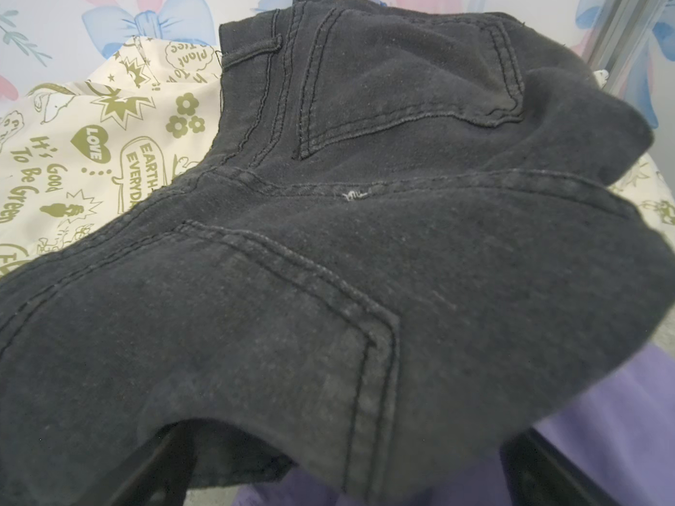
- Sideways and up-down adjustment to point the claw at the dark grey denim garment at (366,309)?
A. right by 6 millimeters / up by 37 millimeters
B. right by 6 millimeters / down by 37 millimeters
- A
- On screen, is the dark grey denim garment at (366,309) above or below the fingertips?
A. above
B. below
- A
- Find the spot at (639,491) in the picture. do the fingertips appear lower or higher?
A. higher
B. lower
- A
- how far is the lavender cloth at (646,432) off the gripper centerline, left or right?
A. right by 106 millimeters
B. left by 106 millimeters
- A
